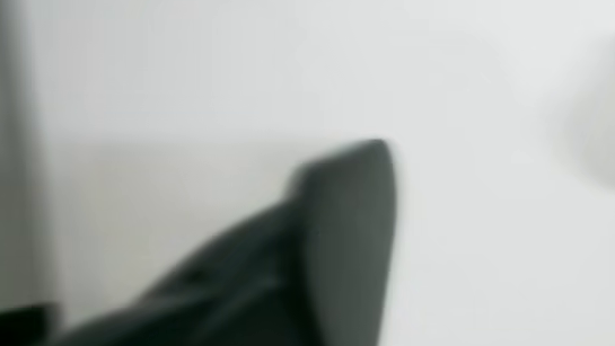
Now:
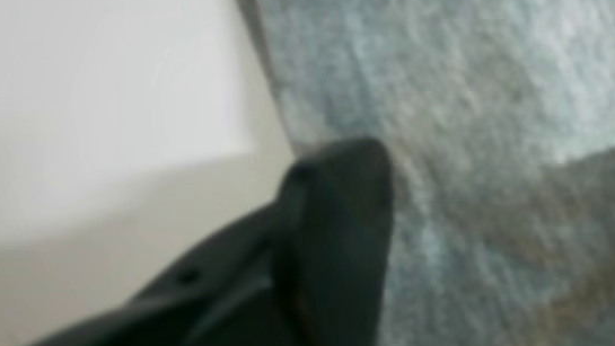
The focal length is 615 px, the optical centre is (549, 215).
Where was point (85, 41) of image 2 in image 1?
[561, 304]
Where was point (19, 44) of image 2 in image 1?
[519, 298]
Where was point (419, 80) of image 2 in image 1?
out of view
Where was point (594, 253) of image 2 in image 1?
out of view
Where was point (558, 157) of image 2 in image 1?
out of view
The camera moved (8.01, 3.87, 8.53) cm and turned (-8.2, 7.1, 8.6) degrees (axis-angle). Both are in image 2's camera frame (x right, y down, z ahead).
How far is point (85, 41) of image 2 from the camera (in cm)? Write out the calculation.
Same point in image 1: (561, 304)
Lens distortion: small
Without the rotation = (561, 304) rotated by (8.2, -7.1, -8.6) degrees = (492, 219)
Shift in x = 492 − 85 = 407 px
Pixels from centre = 492 − 549 = -57 px
Depth = (focal length × move right − pixels from centre × move ahead) / shift = (615 × 8.01 − (-57) × 8.53) / 407 = (4926.15 − (-486.21)) / 407 = 5412.36 / 407 = 13.3 cm
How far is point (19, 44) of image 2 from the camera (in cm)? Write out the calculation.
Same point in image 1: (519, 298)
Lens distortion: too large to triangulate
Depth ≈ 13.2 cm
